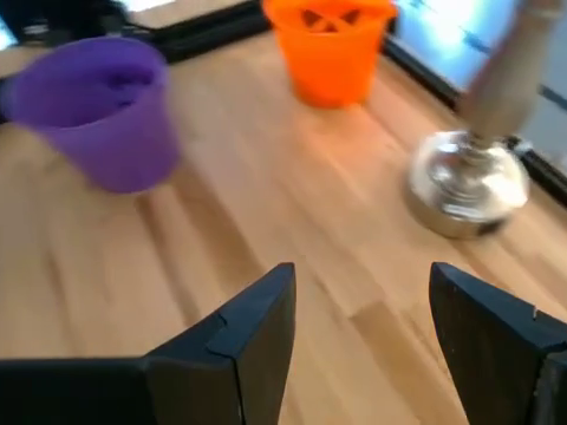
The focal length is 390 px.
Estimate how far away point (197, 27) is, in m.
0.618
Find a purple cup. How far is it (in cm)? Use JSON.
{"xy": [86, 95], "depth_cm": 44.9}
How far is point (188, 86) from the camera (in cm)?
55.5
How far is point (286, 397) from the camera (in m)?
0.323
